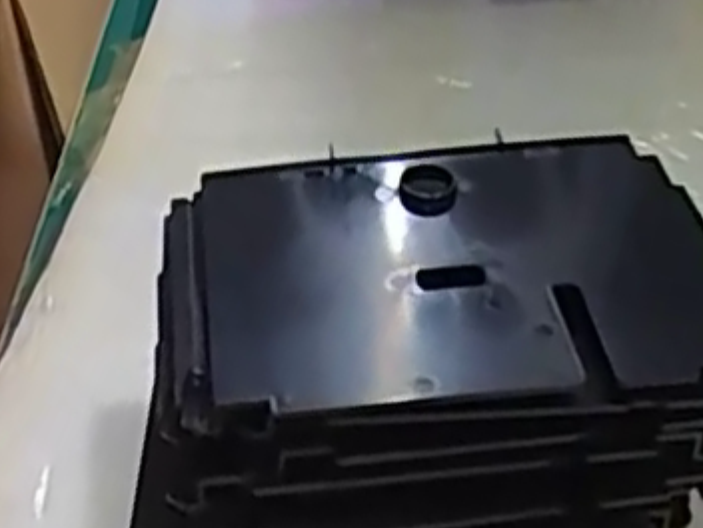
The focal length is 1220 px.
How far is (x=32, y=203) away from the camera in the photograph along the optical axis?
76.7 centimetres

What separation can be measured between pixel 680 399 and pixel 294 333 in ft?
0.401

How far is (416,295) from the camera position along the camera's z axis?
0.405m

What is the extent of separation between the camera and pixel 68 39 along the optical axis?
1.048 m

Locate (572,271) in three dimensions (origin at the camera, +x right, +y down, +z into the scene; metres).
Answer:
(0.074, 0.002, 0.410)

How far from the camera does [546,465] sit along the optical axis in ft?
1.278

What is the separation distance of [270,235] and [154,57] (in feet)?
1.259

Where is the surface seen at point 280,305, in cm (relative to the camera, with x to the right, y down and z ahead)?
(-2.4, 1.4, 40.5)

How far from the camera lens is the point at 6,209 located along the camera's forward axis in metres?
0.769

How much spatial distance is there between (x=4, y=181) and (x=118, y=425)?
28.4 centimetres

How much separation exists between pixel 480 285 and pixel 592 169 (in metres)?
0.086

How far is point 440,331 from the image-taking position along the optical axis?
40.0 centimetres

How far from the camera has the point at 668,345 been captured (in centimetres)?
38.4

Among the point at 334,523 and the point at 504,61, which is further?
the point at 504,61

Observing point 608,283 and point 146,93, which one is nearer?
point 608,283

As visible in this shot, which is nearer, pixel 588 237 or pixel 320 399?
pixel 320 399

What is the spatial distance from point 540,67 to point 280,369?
42.7 cm

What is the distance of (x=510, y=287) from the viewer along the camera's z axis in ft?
1.323

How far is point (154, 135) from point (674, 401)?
434 mm

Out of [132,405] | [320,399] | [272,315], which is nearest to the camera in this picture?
[320,399]

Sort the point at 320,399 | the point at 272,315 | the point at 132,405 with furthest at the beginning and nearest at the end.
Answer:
the point at 132,405
the point at 272,315
the point at 320,399

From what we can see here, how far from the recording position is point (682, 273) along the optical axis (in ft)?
1.410

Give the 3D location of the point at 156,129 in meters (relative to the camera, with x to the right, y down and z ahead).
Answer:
(-0.119, -0.082, 0.738)
